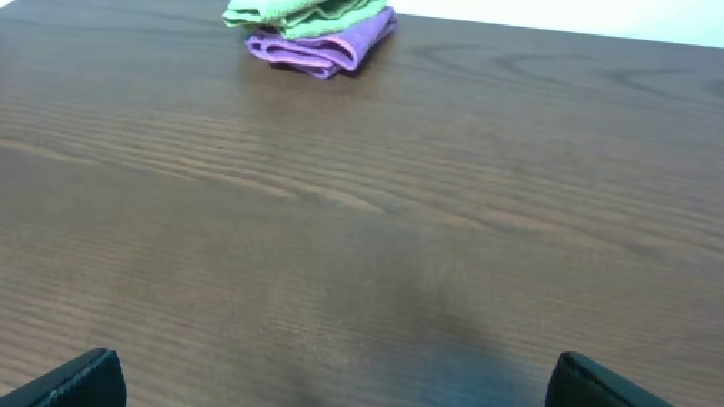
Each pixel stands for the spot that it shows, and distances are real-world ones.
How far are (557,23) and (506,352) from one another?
467 mm

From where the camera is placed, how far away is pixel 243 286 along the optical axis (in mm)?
274

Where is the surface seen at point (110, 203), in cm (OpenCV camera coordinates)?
(-17.9, 0.0, 31.8)

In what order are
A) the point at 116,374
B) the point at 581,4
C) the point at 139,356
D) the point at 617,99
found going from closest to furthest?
the point at 116,374 < the point at 139,356 < the point at 617,99 < the point at 581,4

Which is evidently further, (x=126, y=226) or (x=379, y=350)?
(x=126, y=226)

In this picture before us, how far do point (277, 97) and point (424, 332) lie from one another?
26.5 cm

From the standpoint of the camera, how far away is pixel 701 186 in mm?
366

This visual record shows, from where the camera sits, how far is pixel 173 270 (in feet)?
0.918

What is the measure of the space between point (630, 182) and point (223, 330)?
315mm

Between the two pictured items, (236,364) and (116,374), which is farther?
(236,364)

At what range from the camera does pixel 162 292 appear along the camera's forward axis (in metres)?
0.268

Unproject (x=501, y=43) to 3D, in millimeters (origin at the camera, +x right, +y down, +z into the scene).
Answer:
(156, -179, 532)

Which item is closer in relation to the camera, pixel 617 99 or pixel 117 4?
pixel 617 99

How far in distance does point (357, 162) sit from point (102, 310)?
0.674 ft

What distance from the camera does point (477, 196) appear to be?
0.343 m

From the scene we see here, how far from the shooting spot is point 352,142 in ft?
1.260

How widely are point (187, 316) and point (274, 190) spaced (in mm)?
114

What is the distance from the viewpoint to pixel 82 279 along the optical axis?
27.0 cm

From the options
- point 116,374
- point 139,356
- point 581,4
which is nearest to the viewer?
point 116,374

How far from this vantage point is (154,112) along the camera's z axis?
1.317 ft

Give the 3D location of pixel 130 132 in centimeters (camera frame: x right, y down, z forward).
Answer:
(-19.5, -6.0, 37.9)

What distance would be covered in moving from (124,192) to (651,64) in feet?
1.746

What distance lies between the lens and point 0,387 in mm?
220
